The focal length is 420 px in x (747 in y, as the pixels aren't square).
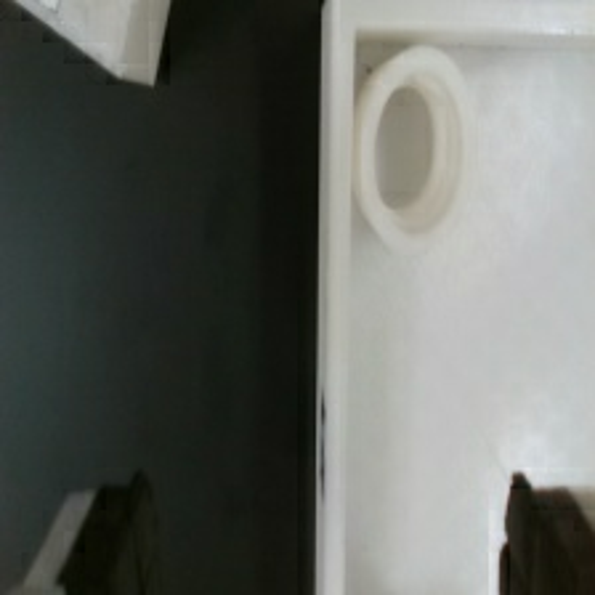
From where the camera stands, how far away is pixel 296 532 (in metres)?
0.162

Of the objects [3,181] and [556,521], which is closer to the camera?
[556,521]

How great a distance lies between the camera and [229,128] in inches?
5.62

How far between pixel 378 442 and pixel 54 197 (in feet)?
0.409

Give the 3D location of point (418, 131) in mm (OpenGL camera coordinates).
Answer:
(40, 32, -146)

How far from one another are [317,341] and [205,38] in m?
0.070

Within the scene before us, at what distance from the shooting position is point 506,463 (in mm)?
162

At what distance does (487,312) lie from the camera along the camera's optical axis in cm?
15.5

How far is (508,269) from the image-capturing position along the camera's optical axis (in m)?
0.153

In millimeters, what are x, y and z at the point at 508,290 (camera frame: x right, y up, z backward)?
(76, 0, -154)

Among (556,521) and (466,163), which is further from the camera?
(466,163)

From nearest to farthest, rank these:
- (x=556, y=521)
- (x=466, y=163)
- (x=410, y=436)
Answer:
(x=556, y=521)
(x=466, y=163)
(x=410, y=436)

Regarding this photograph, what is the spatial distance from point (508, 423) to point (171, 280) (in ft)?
0.422

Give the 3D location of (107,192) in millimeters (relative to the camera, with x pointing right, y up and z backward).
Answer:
(-66, 19, -143)

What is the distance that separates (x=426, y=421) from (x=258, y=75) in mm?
94

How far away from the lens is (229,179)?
14.5cm

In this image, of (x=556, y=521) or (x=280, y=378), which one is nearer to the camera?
(x=556, y=521)

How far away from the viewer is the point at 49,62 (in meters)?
0.137

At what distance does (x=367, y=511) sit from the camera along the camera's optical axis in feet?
0.533

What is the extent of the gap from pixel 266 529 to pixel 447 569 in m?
0.072

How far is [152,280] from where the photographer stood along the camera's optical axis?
14.8 centimetres

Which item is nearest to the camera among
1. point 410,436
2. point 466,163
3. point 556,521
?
point 556,521
